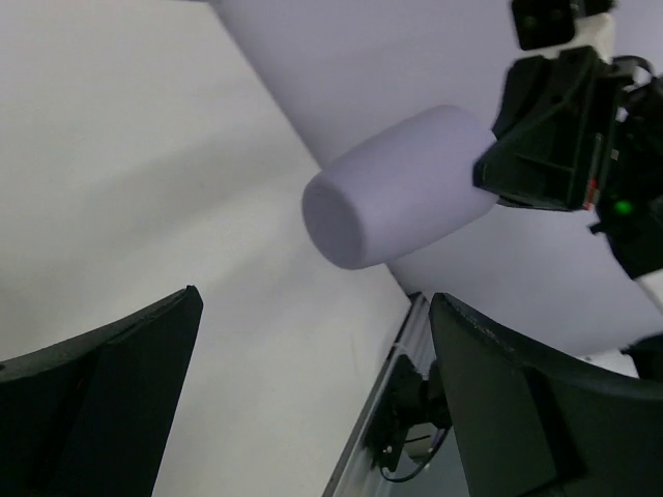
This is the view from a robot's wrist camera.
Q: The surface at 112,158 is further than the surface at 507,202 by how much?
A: about 20.6 cm
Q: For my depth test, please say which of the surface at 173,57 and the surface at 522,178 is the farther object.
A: the surface at 173,57
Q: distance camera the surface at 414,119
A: about 24.3 cm
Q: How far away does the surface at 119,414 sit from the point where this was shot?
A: about 9.5 cm
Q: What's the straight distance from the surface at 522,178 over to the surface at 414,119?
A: about 7.6 cm
